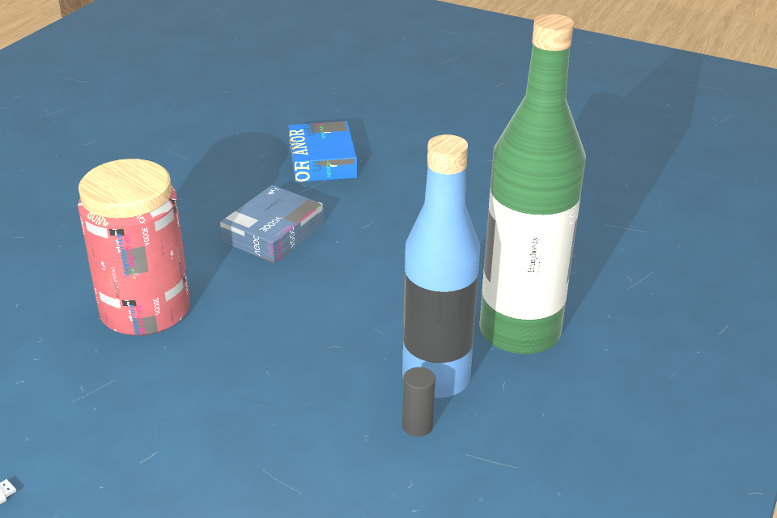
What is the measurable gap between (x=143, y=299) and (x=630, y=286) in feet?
1.526

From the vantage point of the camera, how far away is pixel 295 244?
1065 mm

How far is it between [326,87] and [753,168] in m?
0.542

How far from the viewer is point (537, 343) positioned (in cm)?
93.0

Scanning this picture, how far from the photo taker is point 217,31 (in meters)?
1.502

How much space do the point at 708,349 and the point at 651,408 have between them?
102 millimetres

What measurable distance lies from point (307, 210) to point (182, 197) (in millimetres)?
159

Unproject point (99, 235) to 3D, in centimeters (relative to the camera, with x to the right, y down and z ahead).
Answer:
(-24.6, -2.0, 88.3)

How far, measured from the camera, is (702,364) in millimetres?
926

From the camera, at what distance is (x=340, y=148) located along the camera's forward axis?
46.34 inches

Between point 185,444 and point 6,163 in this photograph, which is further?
point 6,163

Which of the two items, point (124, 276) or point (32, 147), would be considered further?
point (32, 147)

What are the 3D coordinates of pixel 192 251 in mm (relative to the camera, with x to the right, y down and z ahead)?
(-200, -8, 1059)

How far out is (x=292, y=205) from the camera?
108.2cm

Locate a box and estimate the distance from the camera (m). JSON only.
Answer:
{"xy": [272, 223], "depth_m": 1.054}

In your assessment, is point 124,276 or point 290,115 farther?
point 290,115

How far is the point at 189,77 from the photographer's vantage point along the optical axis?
1380mm

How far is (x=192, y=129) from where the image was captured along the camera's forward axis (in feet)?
4.152
